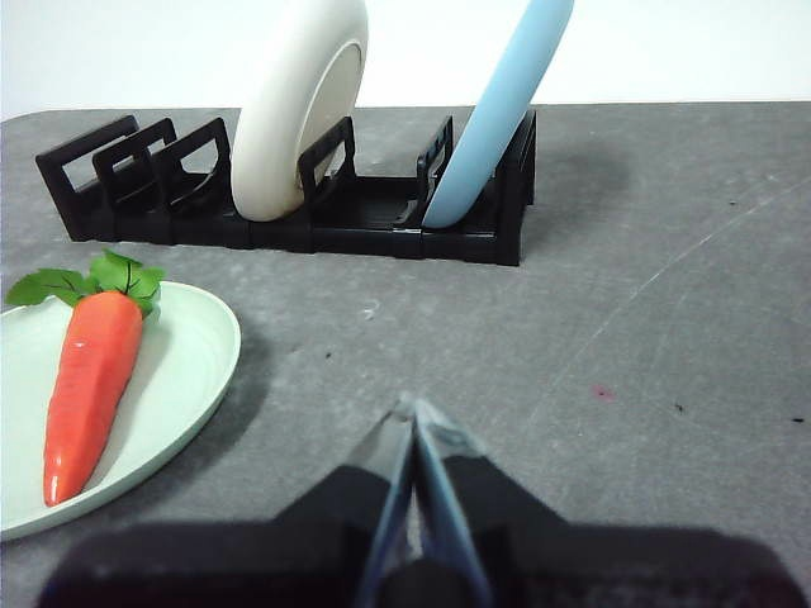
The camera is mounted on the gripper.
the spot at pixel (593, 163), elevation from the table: 0.0 in
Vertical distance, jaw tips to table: 4.7 in
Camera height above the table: 8.5 in
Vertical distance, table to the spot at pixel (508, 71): 5.4 in
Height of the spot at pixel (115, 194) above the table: 1.4 in
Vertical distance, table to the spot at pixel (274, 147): 3.7 in
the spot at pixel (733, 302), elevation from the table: 0.0 in
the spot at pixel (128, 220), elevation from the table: 0.8 in
